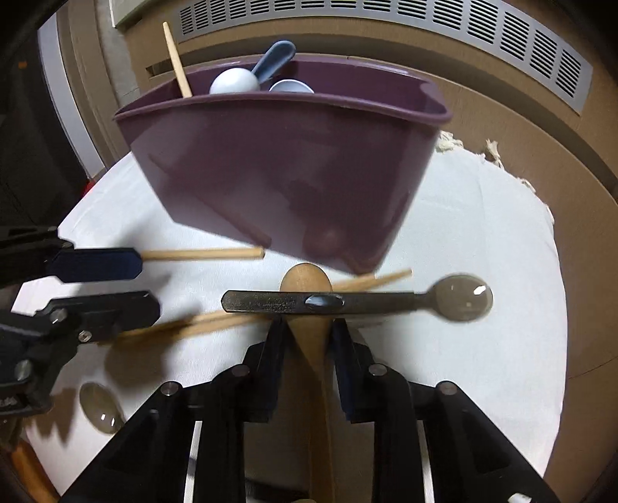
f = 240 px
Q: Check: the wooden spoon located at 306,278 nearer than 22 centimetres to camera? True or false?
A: true
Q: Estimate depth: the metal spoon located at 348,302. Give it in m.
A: Estimated at 0.120 metres.
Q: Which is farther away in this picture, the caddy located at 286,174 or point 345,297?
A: Probably point 345,297.
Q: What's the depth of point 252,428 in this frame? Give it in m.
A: It's 0.098 metres away.
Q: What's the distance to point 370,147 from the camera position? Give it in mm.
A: About 73 millimetres from the camera.
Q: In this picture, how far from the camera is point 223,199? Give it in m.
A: Around 0.128 metres.
